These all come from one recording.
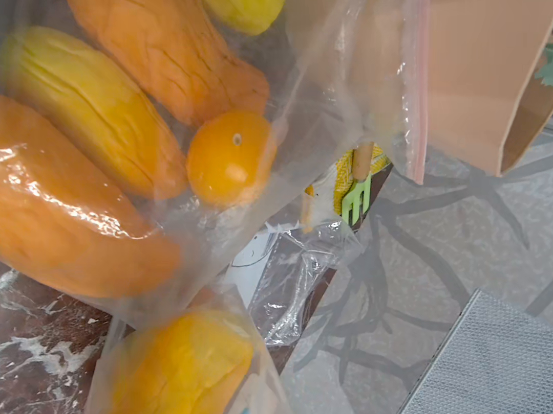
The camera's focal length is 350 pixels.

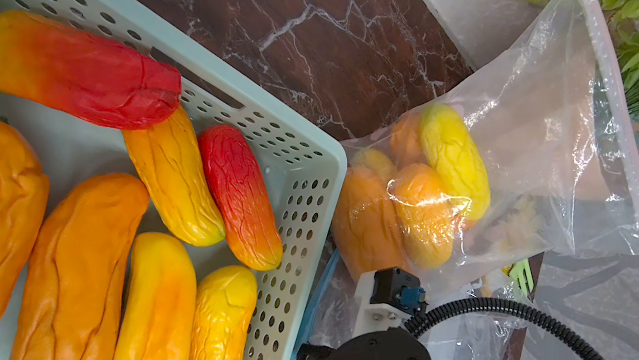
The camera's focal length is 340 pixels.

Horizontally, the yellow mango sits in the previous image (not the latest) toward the left.
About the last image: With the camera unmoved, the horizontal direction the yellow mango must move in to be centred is left.
